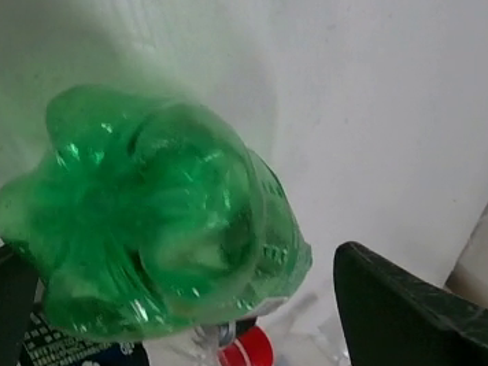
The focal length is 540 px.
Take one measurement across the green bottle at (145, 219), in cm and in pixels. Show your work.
Real size ≈ 6.5 cm
Endpoints: (69, 89), (206, 323)
Size in the image = √((206 − 69)² + (323 − 89)²) = 271 px
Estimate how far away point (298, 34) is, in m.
0.188
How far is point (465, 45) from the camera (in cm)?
27.5
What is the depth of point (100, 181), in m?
0.115
